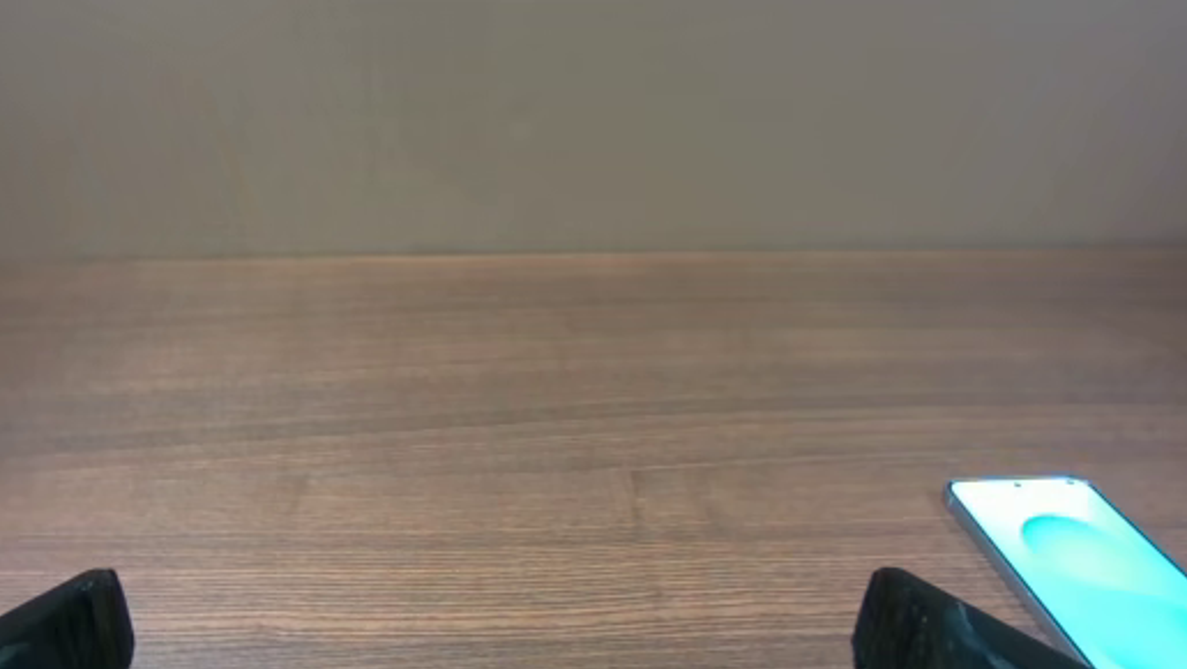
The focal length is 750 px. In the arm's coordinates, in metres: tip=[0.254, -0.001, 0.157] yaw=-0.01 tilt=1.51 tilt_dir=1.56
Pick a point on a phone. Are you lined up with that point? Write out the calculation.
Phone: pixel (1130, 617)
Spot straight below the gripper: below the image
Error right in the image ≈ 0.251 m
Error up in the image ≈ 0.137 m
Image right, in the arm's axes = (cos(yaw), sin(yaw)) = (cos(-0.01), sin(-0.01)) = (1.000, -0.010)
Image up, in the arm's axes = (-sin(yaw), cos(yaw)) = (0.010, 1.000)
Move = error right × image right + error up × image up = 0.251 × (1.000, -0.010) + 0.137 × (0.010, 1.000) = (0.252, 0.134) m
New position = tip + move = (0.254, -0.001) + (0.252, 0.134) = (0.506, 0.133) m
Distance to move = √(0.252² + 0.134²) = 0.285 m
Lined up (within 0.02 m)? 0.285 ≥ 0.02, so no
